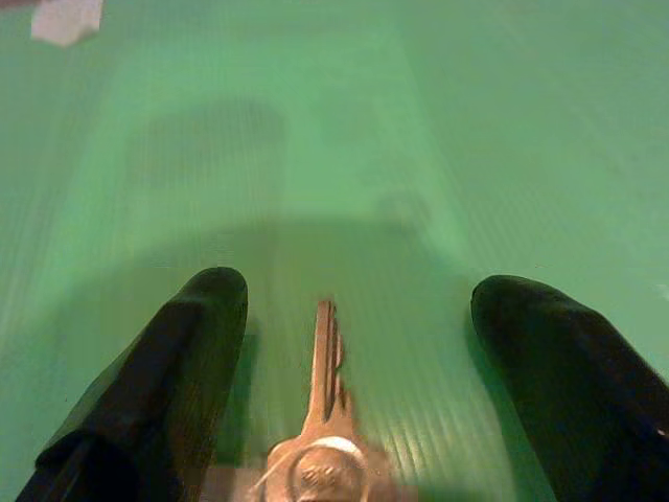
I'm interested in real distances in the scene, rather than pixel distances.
Q1. Next, the distance between the point at (51,386) and the point at (216,52).
A1. 142 mm

Q2. Next, the distance between the point at (191,381) and the point at (30,219).
A2. 110 mm

Q3. Next, the distance between the point at (503,373) and the point at (152,113).
A3. 151 mm

